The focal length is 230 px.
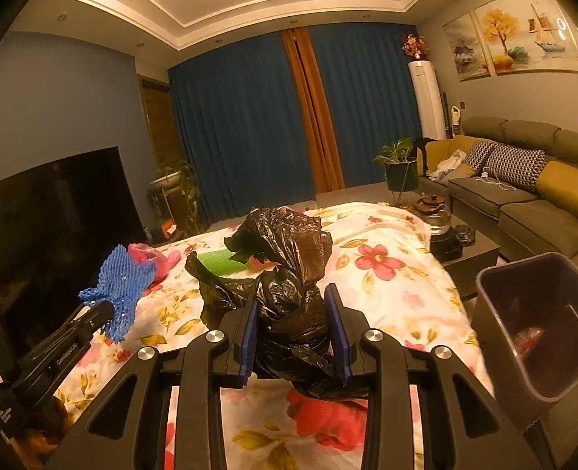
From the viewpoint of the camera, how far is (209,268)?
39.4 cm

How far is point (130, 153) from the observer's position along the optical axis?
1704mm

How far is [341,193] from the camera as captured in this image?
1694mm

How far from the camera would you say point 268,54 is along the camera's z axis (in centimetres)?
241.2

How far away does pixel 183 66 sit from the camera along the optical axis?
95.81 inches

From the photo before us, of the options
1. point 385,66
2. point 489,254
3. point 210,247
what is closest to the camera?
point 210,247

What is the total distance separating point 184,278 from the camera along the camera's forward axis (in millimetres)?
423

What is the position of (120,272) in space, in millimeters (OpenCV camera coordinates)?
(-211, 47, 236)

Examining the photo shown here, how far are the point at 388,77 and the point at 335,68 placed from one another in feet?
2.416

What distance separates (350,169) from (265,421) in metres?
3.109

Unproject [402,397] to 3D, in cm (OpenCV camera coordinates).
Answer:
(2.9, 4.2, 4.5)

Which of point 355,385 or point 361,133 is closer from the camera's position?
point 355,385

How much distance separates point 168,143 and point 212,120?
0.666 meters

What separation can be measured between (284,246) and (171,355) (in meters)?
0.081

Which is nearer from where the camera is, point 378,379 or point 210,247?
point 378,379

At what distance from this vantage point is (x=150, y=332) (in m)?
0.287

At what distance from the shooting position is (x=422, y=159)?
2159 millimetres

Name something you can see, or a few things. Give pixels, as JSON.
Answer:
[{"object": "dark flat television screen", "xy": [59, 223]}]
